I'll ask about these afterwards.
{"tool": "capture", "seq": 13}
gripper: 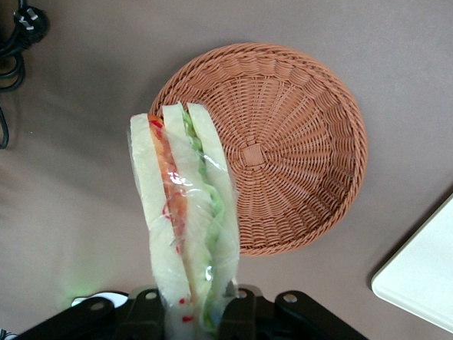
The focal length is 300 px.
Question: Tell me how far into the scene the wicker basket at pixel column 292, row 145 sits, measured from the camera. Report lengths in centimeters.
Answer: 41.6 centimetres

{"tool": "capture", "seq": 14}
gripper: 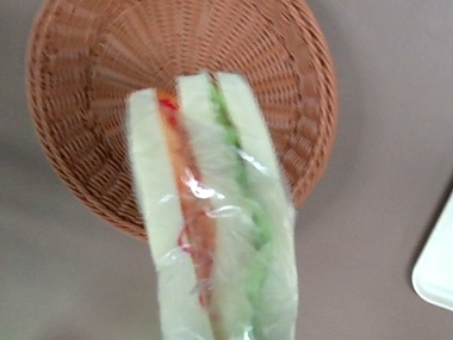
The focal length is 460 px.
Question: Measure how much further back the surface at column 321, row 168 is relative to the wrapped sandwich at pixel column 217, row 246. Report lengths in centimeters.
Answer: 30.5 centimetres

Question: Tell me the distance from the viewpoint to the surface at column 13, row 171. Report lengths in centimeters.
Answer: 56.5 centimetres

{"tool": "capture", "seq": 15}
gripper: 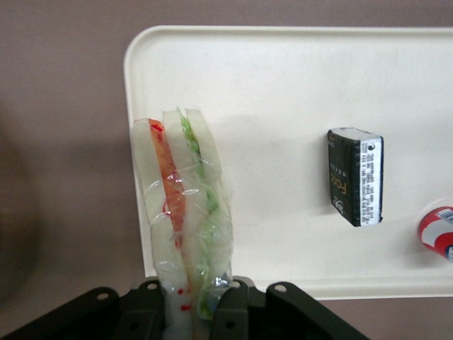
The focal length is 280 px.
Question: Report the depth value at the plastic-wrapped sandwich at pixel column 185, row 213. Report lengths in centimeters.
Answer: 13.1 centimetres

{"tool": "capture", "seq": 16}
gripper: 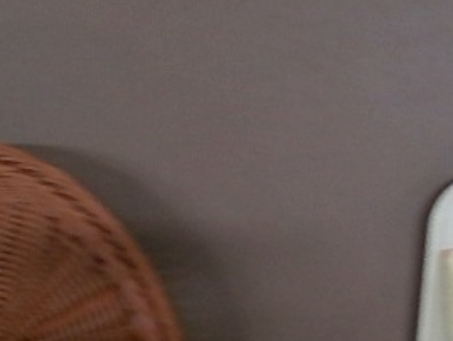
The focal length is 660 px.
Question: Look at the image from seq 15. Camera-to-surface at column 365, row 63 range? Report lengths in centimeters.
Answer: 24.0 centimetres

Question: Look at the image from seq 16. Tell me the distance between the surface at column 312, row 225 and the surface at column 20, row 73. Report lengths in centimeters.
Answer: 20.4 centimetres

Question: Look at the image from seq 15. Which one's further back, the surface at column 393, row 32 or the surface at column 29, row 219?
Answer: The surface at column 29, row 219

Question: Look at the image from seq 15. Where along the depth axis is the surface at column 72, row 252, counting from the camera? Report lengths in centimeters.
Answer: 28.6 centimetres

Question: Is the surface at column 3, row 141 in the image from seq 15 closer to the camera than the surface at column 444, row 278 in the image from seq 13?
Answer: Yes

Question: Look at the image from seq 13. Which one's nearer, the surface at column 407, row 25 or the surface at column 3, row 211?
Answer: The surface at column 407, row 25

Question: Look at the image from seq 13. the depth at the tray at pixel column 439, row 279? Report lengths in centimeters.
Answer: 48.5 centimetres

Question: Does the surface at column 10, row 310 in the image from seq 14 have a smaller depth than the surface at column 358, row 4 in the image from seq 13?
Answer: No

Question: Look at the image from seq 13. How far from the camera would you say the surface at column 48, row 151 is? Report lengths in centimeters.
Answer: 48.7 centimetres

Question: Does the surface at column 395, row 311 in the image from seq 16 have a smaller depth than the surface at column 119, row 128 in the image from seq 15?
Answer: No

